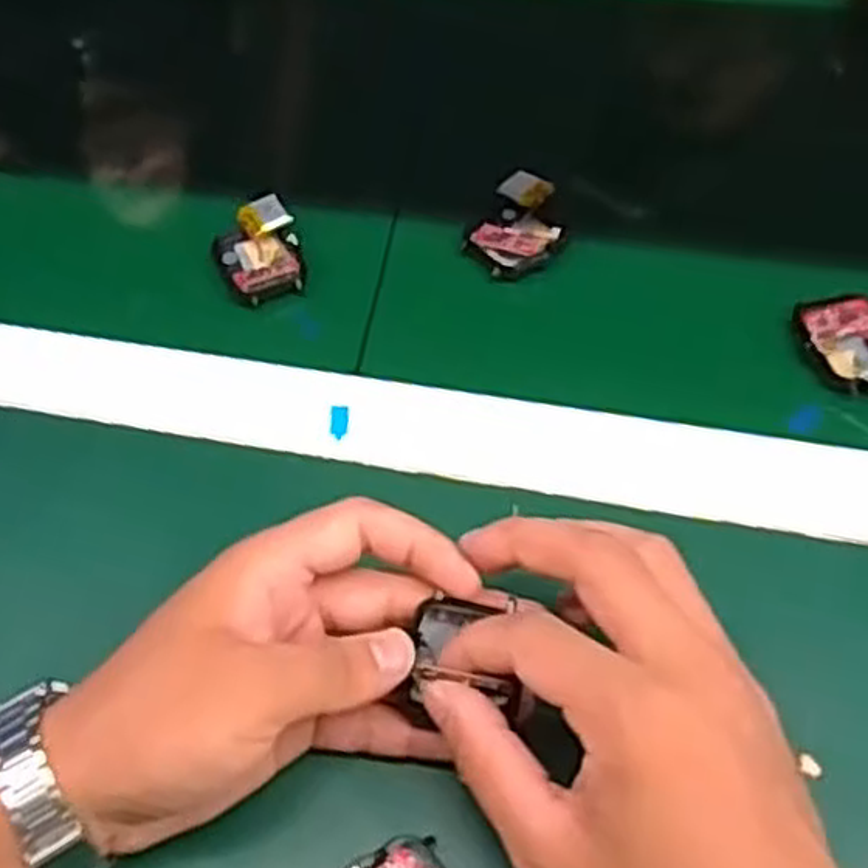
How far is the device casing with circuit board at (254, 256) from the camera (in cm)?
49.5
